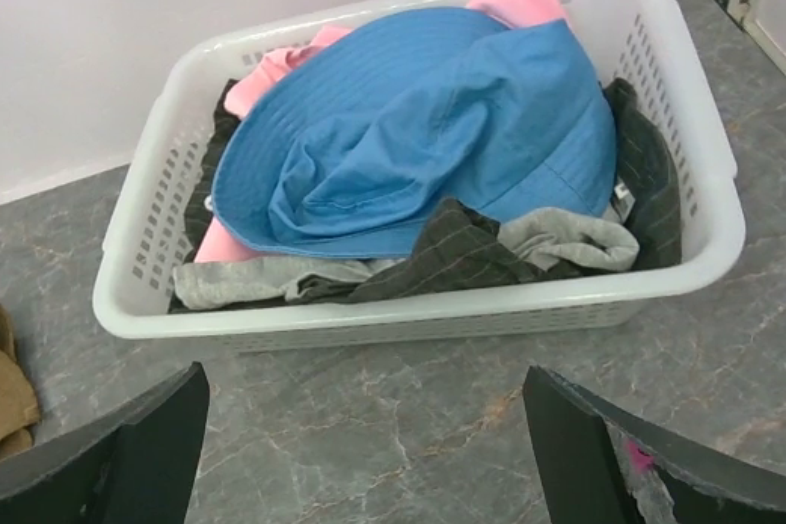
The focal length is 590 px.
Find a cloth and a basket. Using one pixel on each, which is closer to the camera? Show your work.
Cloth: pixel (430, 103), depth ≈ 33.0 cm
Basket: pixel (628, 26), depth ≈ 38.3 cm
Depths: 33.0 < 38.3
Answer: cloth
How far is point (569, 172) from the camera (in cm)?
33.7
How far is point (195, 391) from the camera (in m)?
0.140
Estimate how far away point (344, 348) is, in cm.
40.8
